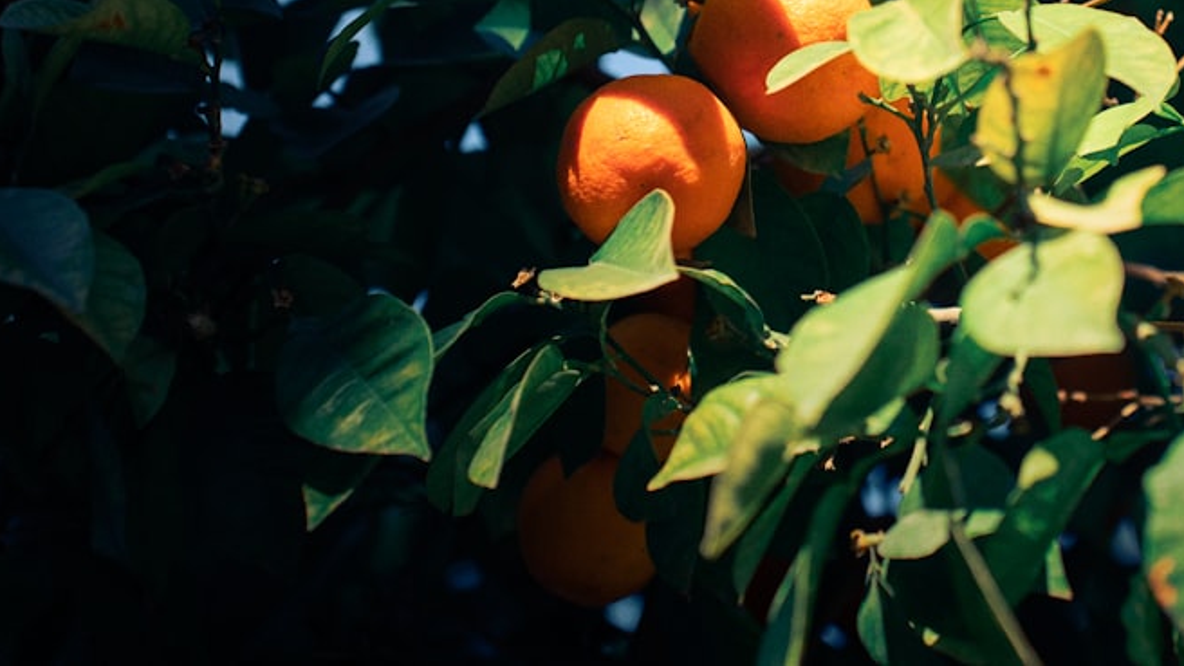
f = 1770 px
gripper aperture needed for the dark green leaf @ 358,378? Roughly is fine. Write numbers in words.
Fifty-six millimetres
Estimate depth: the orange fruit @ 773,31. Roughly is fine. Write numbers in words.
Six hundred fifty-three millimetres
Roughly how far is the orange fruit @ 773,31 from the dark green leaf @ 358,378 in the actual scene? Roughly is fine. Write numbers in words.
One hundred ninety-three millimetres
